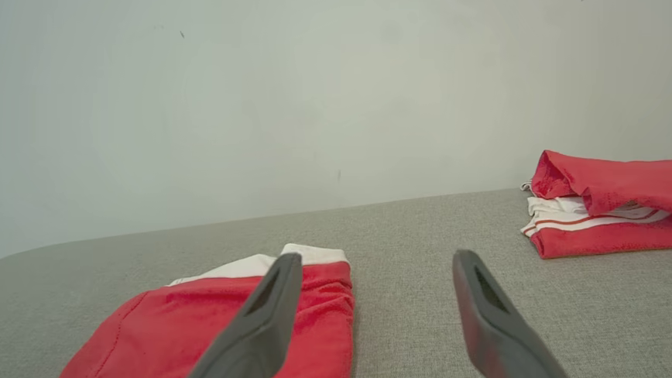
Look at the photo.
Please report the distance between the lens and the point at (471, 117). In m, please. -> approx. 0.59 metres
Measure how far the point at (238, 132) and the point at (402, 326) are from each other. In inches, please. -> approx. 20 inches
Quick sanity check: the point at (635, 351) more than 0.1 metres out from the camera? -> yes
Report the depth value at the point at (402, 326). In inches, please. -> approx. 10 inches
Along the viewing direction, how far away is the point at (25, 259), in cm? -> approx. 53 centimetres
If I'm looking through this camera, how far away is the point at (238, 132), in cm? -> approx. 68 centimetres
